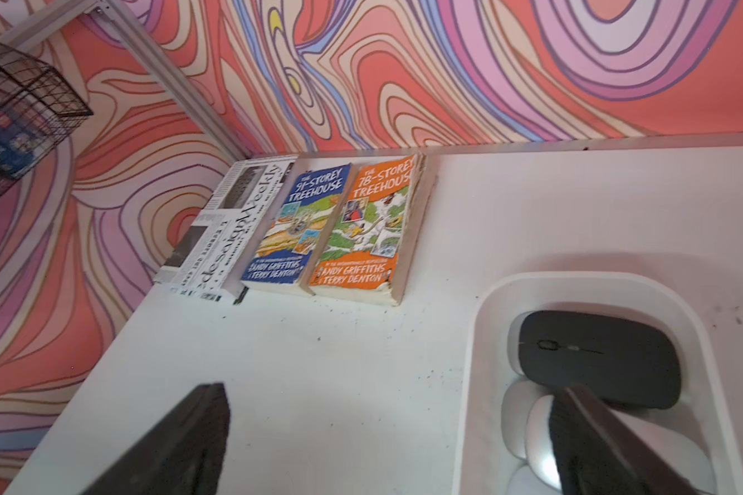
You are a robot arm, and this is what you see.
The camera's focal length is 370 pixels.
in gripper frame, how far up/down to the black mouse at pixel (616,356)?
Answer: 13.9cm down
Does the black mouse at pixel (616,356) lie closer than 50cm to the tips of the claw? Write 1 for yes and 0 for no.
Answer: 1
